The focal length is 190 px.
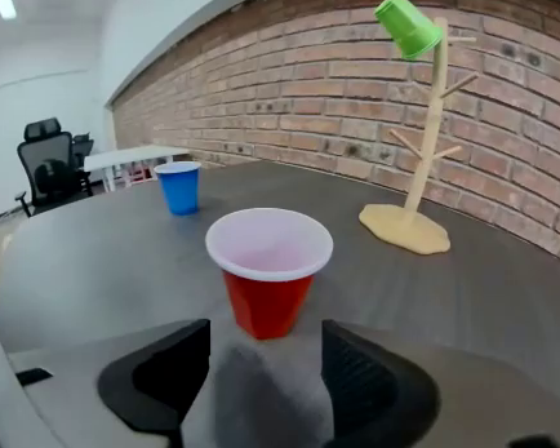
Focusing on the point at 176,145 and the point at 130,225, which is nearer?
the point at 130,225

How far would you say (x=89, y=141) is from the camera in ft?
6.859

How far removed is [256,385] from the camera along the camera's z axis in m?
0.104

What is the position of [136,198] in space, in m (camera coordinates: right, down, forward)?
(-0.310, -0.058, 0.358)

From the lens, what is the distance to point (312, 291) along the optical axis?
184 millimetres

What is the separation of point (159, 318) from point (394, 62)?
0.712 m

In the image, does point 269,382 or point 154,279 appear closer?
point 269,382

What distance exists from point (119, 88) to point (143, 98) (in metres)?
0.675

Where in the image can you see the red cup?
(269, 269)

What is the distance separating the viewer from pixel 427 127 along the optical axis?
24.3cm

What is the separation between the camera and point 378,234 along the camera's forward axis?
28.3cm

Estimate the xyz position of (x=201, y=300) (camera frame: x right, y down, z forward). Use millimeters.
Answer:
(-69, 69, 160)

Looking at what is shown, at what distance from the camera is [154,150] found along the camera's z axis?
116.7 centimetres

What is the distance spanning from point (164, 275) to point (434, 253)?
0.359 metres

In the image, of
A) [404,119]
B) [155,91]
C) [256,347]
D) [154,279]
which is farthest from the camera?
[155,91]

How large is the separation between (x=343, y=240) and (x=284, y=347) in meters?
0.177

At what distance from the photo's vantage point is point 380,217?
0.327 meters

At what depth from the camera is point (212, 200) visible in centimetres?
36.7
